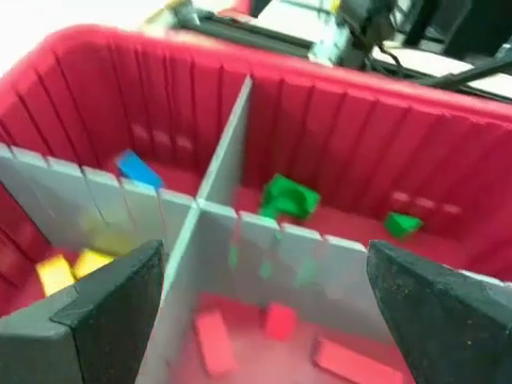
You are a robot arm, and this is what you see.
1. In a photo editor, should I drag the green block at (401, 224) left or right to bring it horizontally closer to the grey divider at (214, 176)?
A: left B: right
A
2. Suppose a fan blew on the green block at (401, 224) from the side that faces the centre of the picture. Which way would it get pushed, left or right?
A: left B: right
B
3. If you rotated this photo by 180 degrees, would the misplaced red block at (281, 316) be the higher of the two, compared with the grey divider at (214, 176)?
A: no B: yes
B
